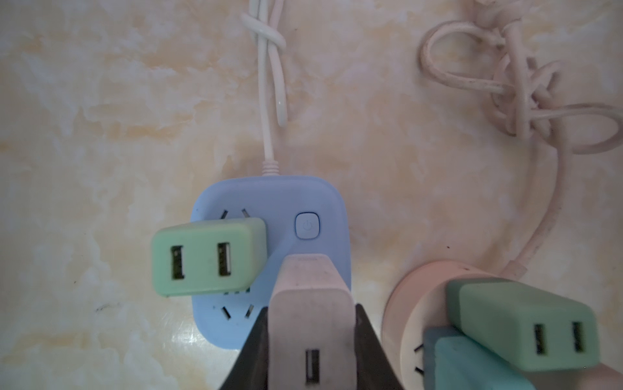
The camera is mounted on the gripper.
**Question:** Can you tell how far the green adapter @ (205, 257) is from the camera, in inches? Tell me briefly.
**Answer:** Depth: 3.3 in.

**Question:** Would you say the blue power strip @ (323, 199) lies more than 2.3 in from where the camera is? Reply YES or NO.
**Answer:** YES

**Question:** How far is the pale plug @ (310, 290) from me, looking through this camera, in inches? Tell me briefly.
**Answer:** 3.1 in.

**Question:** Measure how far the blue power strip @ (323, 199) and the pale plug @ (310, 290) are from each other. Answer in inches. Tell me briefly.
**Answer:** 2.4 in or so.

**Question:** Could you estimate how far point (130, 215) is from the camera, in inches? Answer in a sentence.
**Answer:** Point (130, 215) sits about 6.0 in away.

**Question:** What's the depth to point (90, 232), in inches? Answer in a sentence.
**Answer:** I'd say 5.9 in.

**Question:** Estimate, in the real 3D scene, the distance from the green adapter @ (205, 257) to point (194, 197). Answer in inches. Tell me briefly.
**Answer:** roughly 3.4 in

